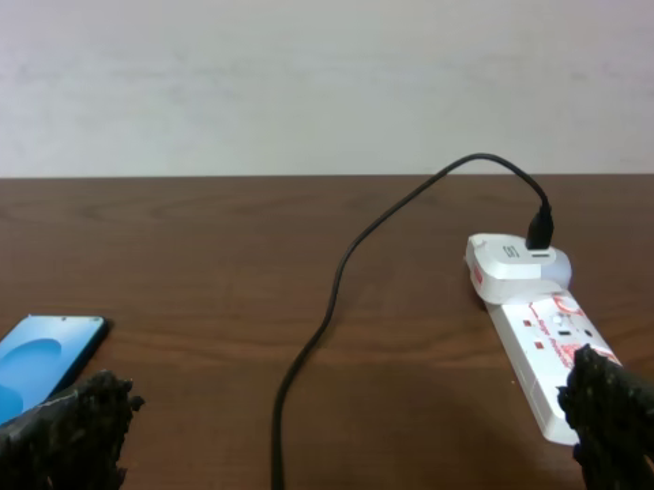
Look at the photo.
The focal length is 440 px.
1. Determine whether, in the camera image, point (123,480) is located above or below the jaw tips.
Below.
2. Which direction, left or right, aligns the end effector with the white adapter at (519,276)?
Right.
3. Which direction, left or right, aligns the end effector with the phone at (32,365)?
Left.
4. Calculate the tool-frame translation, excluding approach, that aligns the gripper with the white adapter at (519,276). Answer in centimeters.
13.5 cm to the right, 8.5 cm down.
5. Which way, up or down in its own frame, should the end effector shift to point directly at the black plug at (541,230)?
Down.
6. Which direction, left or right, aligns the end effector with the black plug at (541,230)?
Right.
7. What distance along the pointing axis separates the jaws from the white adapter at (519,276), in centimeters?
21.2 cm.
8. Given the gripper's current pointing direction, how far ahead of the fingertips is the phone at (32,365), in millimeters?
173 mm.
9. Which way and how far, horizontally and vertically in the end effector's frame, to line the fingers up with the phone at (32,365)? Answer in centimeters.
21.4 cm to the left, 13.7 cm down.
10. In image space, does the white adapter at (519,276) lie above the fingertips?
Yes.
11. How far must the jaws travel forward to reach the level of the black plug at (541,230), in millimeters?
234 mm.
